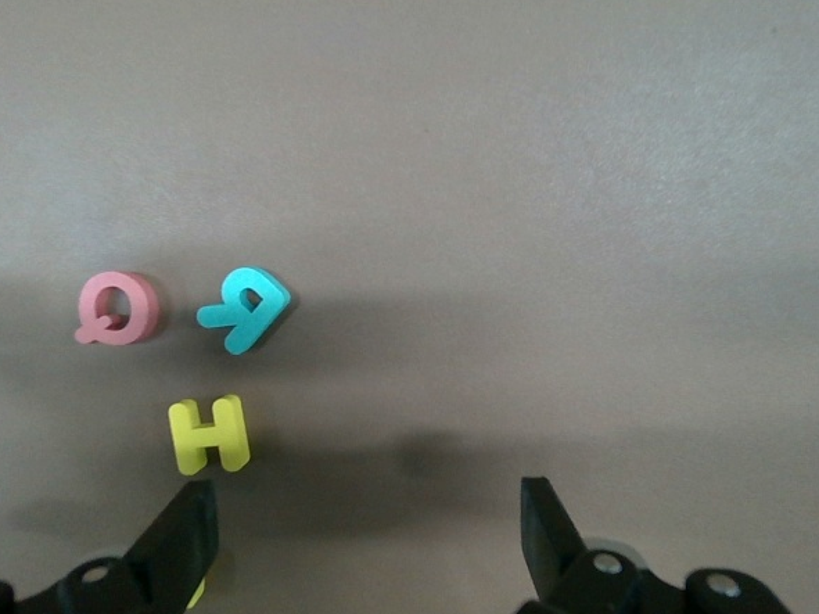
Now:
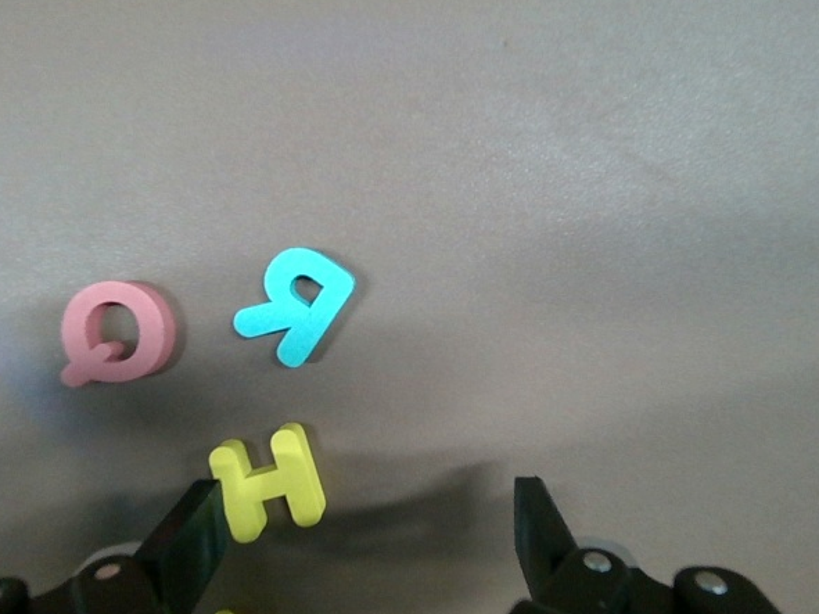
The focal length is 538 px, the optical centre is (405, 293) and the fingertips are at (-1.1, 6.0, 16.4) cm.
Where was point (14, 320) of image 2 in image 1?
[50, 288]
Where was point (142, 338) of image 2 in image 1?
[132, 316]
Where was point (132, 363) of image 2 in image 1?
[124, 333]
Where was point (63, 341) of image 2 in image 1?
[78, 310]
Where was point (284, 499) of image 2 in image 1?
[217, 449]
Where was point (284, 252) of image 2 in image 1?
[238, 270]
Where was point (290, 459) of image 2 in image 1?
[224, 421]
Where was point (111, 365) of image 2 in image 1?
[110, 332]
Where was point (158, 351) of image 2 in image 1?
[143, 327]
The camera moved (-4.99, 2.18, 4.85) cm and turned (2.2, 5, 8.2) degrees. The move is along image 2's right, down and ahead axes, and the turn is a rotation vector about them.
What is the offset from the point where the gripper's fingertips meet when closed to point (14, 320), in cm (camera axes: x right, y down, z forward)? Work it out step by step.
Same point in image 1: (50, 288)
Lens distortion: small
Without the rotation = (50, 288) rotated by (-2.2, -5, -8.2) degrees = (-18, 367)
Shift in y = 367 − 320 = 47 px
Pixels from centre = 367 − 293 = 74 px
Depth = (focal length × move down − pixels from centre × move ahead) / shift = (538 × 2.18 − 74 × 4.85) / 47 = (1172.84 − 358.9) / 47 = 813.94 / 47 = 17.3 cm
Right of the camera = (x − centre x) × depth / focal length = (14 − 405) × 17.3 / 538 = -12.6 cm
Down from the camera = (y − centre y) × depth / focal length = (320 − 293) × 17.3 / 538 = 0.9 cm
Offset = (right, down, depth) − fingertips = (-12.6, 0.9, 17.3) − (-1.1, 6.0, 16.4) = (-11.5, -5.1, 0.9) cm
Would closing now pinch that exact spot? no
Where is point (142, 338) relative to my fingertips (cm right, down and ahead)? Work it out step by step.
Same point in image 1: (132, 316)
Lens distortion: small
Without the rotation = (132, 316) rotated by (-2.2, -5, -8.2) degrees = (77, 383)
Shift in x = 77 − 142 = -65 px
Pixels from centre = 77 − 405 = -328 px
Depth = (focal length × move right − pixels from centre × move ahead) / shift = (538 × (-4.99) − (-328) × 4.85) / (-65) = (-2684.62 − (-1590.8)) / (-65) = -1093.82 / (-65) = 16.8 cm
Right of the camera = (x − centre x) × depth / focal length = (142 − 405) × 16.8 / 538 = -8.2 cm
Down from the camera = (y − centre y) × depth / focal length = (338 − 293) × 16.8 / 538 = 1.4 cm
Offset = (right, down, depth) − fingertips = (-8.2, 1.4, 16.8) − (-1.1, 6.0, 16.4) = (-7.1, -4.6, 0.4) cm
Would closing now pinch that exact spot? no
